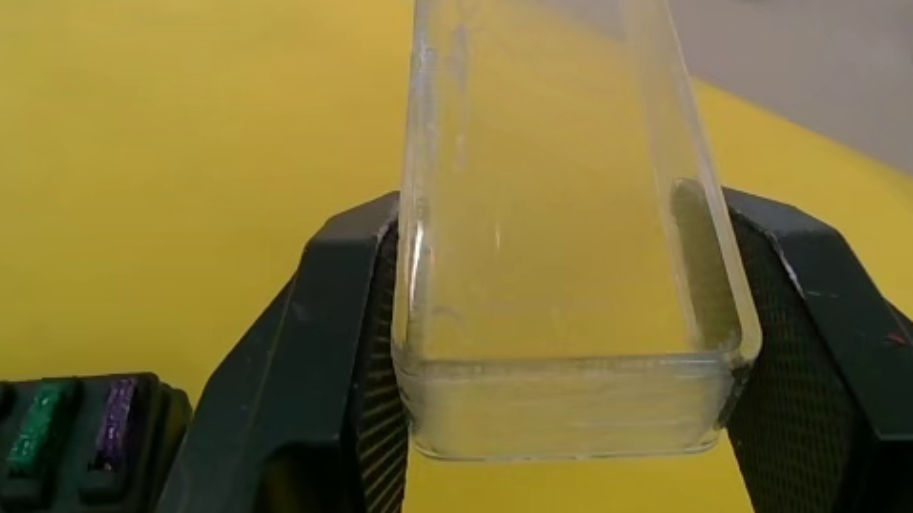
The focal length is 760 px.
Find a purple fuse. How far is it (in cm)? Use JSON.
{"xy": [113, 447], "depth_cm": 15.4}
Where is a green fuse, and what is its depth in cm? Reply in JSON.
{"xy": [40, 430], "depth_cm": 15.3}
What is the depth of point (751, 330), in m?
0.072
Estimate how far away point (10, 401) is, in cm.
16.2
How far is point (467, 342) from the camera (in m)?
0.082
